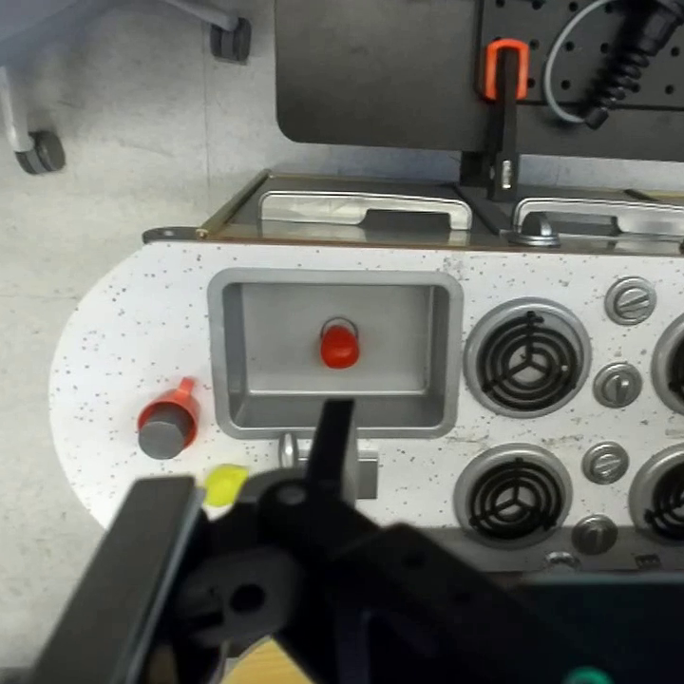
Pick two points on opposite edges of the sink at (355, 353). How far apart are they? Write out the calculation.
Physical size ≈ 25.2 cm
Endpoints: (210, 353), (461, 353)
Apparent size = 461 - 210 = 251 px
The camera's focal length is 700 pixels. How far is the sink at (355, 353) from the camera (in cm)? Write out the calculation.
Depth = focal length * physical size / apparent size = 700 * 25.2 / 251 = 70.3 cm
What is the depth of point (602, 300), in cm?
71.0
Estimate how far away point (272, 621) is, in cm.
11.3
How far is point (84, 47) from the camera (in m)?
1.096
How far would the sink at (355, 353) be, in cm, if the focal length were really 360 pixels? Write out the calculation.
Depth = focal length * physical size / apparent size = 360 * 25.2 / 251 = 36.1 cm
